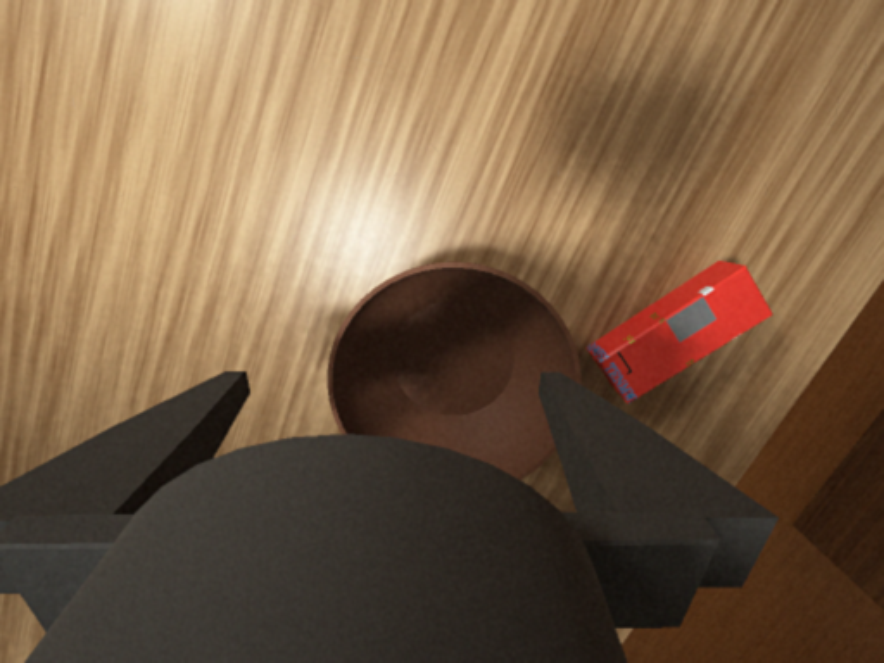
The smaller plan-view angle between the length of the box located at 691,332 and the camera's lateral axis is 37 deg.
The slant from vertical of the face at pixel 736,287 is 89 deg.
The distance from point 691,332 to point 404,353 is 4.5 inches.
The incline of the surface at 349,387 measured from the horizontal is 67 deg.
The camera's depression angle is 74 deg.
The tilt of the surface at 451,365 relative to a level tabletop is 0 deg.
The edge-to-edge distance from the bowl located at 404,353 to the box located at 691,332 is 0.7 inches.
